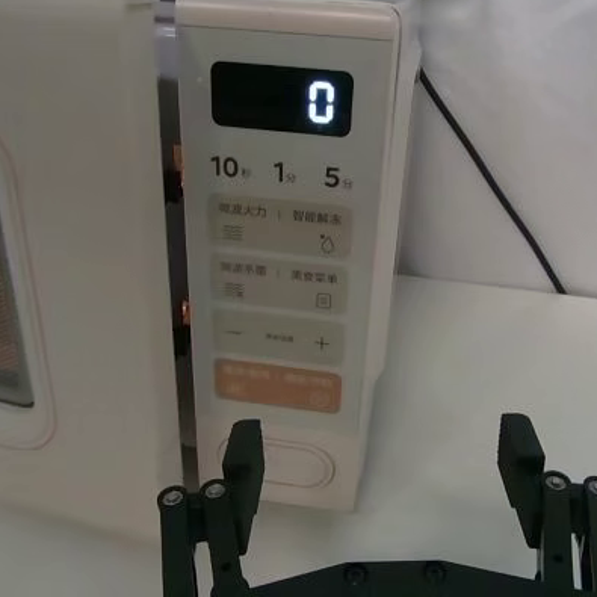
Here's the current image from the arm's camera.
> Jaw opening for the dark display? (Unit: inches)
0.9
> how long is the thing, the dark display
(Unit: inches)
2.1
